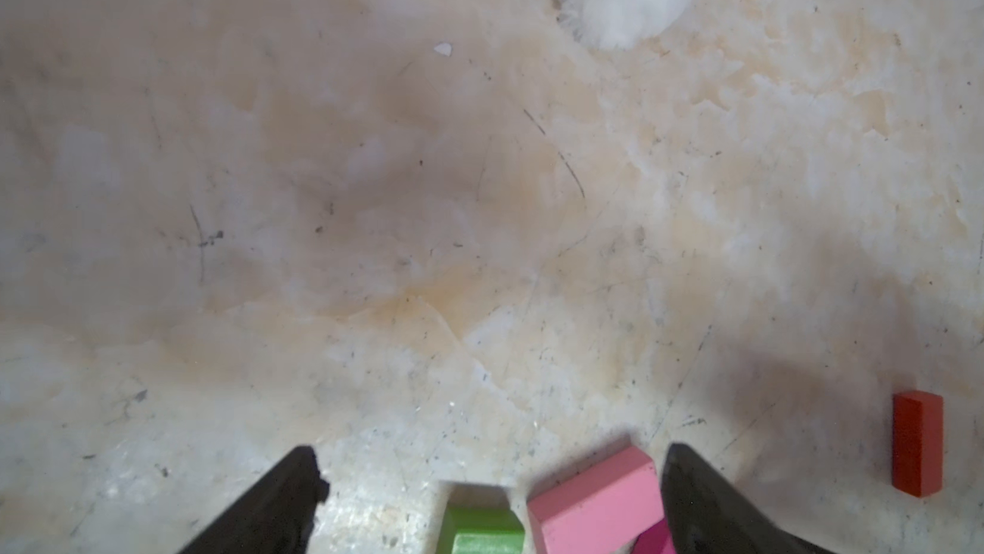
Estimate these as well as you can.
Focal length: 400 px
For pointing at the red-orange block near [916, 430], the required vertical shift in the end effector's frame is down.
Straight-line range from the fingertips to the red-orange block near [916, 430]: 0.34 meters.
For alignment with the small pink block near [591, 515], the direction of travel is right.
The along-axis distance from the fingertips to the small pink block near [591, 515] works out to 0.04 meters.
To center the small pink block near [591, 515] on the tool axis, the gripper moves 0.04 meters right and 0.09 meters down.
